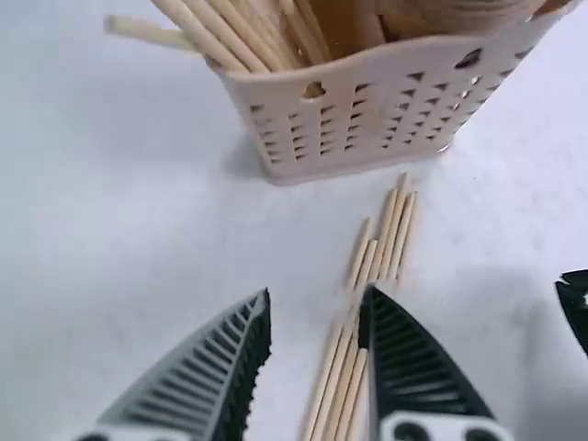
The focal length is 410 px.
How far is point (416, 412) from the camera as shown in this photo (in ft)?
0.266

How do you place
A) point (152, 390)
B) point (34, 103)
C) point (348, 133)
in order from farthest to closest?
point (34, 103), point (348, 133), point (152, 390)

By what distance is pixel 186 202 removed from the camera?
0.334 meters

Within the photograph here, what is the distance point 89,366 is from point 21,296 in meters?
0.082

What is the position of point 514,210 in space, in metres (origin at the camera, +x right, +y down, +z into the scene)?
(0.172, -0.009, 0.325)

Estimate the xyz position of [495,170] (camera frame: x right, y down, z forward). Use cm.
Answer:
(16.1, -4.2, 33.3)

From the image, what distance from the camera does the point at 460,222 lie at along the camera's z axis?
1.069ft

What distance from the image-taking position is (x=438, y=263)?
32.0 centimetres

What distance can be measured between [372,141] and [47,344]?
28.9 centimetres

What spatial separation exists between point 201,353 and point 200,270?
22.9 cm

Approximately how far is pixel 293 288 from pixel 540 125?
0.240 meters

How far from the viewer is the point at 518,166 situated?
333mm

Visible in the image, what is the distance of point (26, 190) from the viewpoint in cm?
35.1

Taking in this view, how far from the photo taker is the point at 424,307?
1.024ft

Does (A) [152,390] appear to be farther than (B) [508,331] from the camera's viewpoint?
No

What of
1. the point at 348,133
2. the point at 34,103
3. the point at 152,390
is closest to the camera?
the point at 152,390

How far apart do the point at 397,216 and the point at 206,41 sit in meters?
0.197

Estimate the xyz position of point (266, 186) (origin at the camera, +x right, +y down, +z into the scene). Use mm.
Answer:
(-22, -29, 329)

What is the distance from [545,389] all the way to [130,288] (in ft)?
1.030

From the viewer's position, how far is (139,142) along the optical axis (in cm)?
35.0

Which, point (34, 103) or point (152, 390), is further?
point (34, 103)

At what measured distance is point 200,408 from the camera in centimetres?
8.4

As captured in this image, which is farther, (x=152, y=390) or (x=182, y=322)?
(x=182, y=322)
